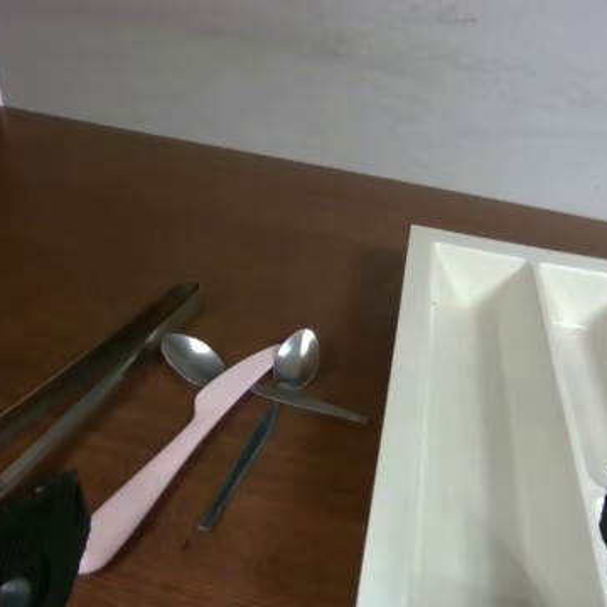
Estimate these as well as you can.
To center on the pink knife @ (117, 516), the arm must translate left.
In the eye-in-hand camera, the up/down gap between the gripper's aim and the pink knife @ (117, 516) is 12.5cm down.
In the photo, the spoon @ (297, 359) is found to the left of the gripper.
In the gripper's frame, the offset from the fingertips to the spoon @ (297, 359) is 3.1cm left, 10.3cm down and 21.1cm forward.
